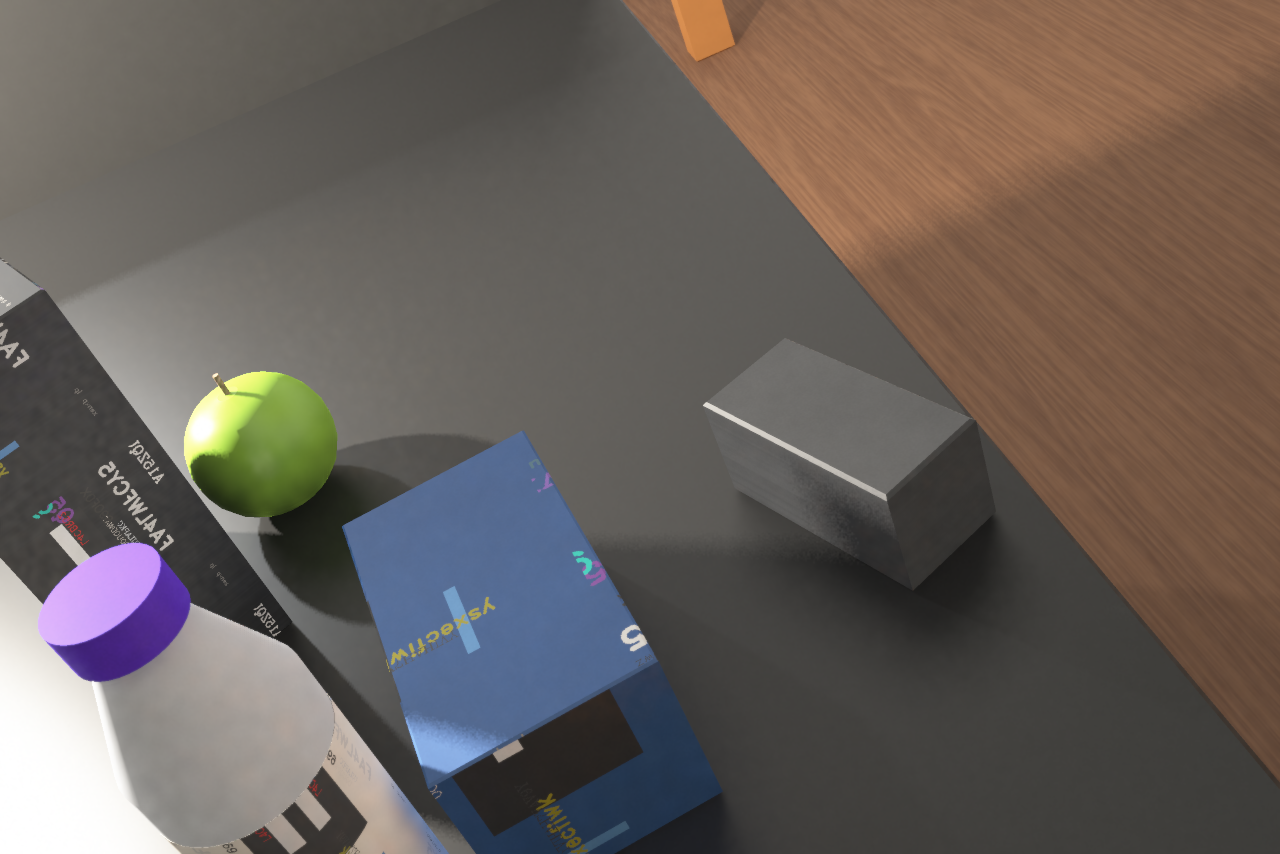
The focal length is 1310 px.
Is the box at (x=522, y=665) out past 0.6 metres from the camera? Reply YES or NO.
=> NO
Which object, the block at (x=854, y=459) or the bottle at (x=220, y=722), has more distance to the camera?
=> the block
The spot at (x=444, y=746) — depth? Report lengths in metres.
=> 0.356 metres
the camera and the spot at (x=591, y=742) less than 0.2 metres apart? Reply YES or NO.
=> NO
